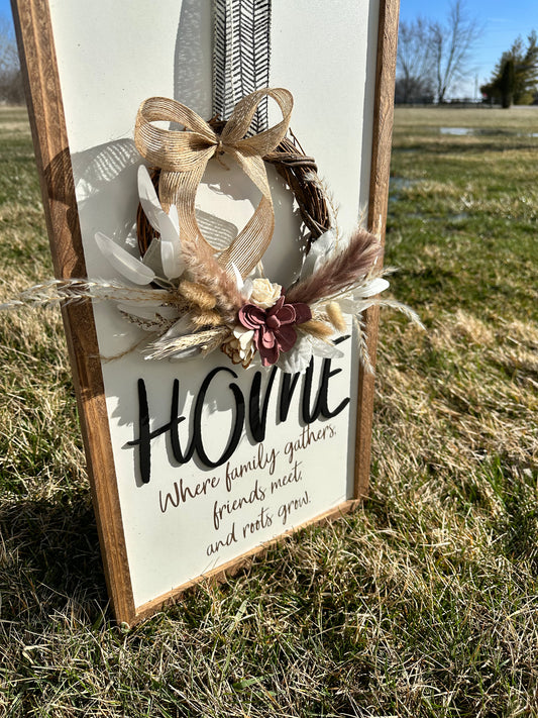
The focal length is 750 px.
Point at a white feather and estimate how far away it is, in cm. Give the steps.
Position in the image: (149, 198)
Endpoints: (140, 165), (157, 231)
Apparent size = sqrt((157 - 140)**2 + (231 - 165)**2) = 68 px
Physical size ~ 7.0 cm
Distance from the camera = focal length * physical size / apparent size = 750 * 7.0 / 68 = 77.2 cm
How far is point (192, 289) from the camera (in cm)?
79.0
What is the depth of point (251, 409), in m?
0.976
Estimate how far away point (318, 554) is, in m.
1.066
